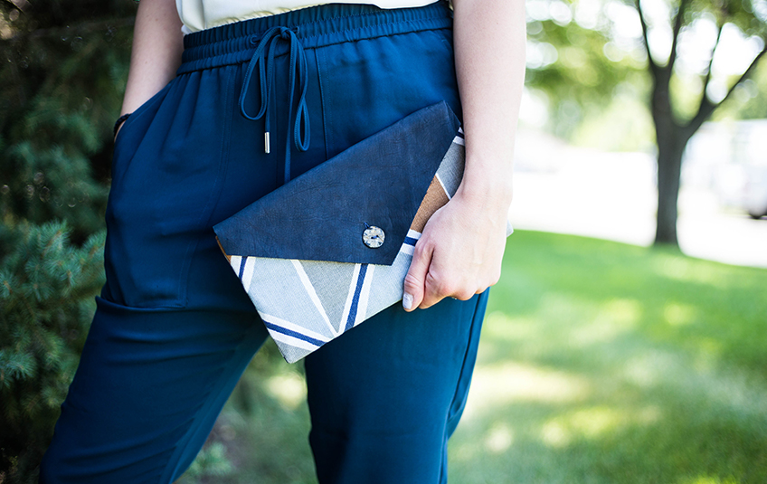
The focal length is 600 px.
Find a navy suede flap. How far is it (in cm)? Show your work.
Pixel: (347, 196)
Opposite edges: (230, 254), (458, 128)
Size in the image = √((458 − 230)² + (254 − 128)²) = 260 px
True size ≈ 24.3 cm
Depth = focal length × true size / size in the image = 600 × 24.3 / 260 = 56.1 cm
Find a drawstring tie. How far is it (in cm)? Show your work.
Pixel: (269, 88)
Opposite edges: (270, 28), (288, 180)
Size in the image = √((288 − 270)² + (180 − 28)²) = 153 px
True size ≈ 15.0 cm
Depth = focal length × true size / size in the image = 600 × 15.0 / 153 = 58.8 cm
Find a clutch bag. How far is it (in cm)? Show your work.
Pixel: (344, 230)
Opposite edges: (260, 314), (458, 121)
Size in the image = √((458 − 260)² + (314 − 121)²) = 277 px
True size ≈ 25.8 cm
Depth = focal length × true size / size in the image = 600 × 25.8 / 277 = 55.9 cm
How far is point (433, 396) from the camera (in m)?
0.587
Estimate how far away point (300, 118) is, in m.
0.583
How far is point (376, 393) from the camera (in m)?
0.573
